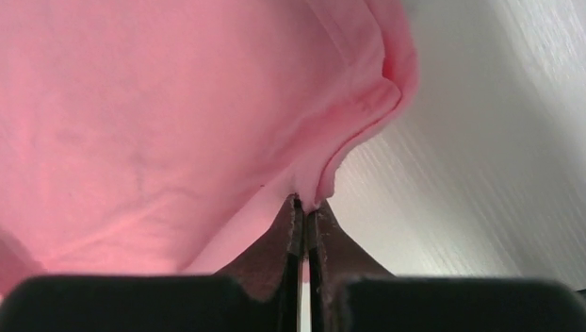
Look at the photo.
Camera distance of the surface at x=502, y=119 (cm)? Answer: 18.9 cm
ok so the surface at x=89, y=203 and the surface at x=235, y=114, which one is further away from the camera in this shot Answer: the surface at x=89, y=203
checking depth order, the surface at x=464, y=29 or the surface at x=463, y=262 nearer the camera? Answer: the surface at x=464, y=29
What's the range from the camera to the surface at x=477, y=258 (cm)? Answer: 23.5 cm
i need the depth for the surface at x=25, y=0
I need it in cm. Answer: 23.2 cm
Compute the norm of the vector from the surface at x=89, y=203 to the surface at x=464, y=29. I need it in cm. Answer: 27.9 cm
